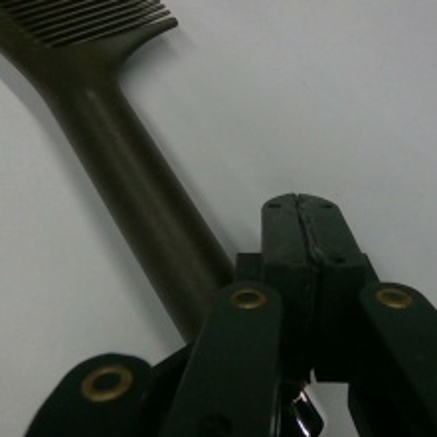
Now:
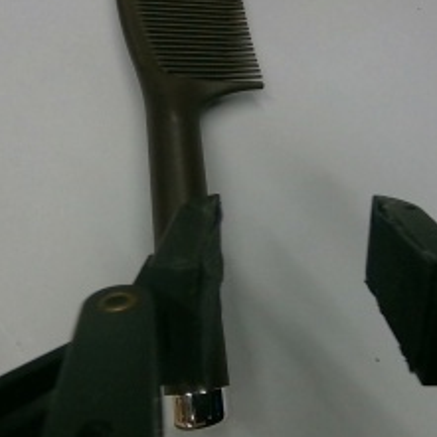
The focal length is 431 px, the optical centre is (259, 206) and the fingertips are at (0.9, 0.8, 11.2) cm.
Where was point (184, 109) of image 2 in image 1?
[97, 82]
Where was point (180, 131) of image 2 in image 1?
[105, 107]
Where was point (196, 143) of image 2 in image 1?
[130, 115]
